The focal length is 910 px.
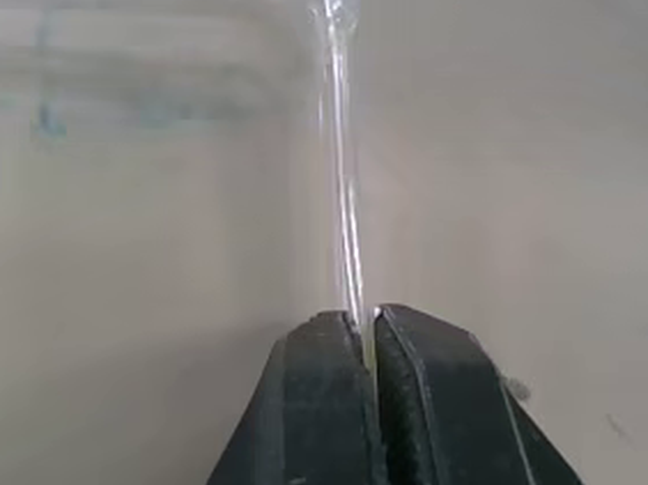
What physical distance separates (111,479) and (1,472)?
13 mm

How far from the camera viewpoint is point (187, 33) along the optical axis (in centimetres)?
13.2

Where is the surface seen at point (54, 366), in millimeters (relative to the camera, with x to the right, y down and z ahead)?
(-32, 15, 107)

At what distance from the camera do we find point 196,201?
12.0cm

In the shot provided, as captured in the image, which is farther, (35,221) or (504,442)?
(35,221)

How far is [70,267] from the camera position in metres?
0.11

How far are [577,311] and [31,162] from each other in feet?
0.24

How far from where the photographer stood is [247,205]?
0.394 ft

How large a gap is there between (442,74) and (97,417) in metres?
0.07

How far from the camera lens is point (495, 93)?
0.434ft

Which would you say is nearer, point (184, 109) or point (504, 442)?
point (504, 442)

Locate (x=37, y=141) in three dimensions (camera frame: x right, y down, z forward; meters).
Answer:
(-0.038, -0.014, 0.121)

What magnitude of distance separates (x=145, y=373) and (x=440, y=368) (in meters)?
0.04

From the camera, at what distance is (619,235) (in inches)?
4.87

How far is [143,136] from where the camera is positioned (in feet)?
0.41

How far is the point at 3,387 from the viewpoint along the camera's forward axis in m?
0.10

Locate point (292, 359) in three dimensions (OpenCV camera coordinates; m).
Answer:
(-0.003, 0.011, 0.083)

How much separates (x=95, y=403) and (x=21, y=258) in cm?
2.2

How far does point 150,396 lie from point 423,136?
0.171 ft

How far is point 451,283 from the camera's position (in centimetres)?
11.8
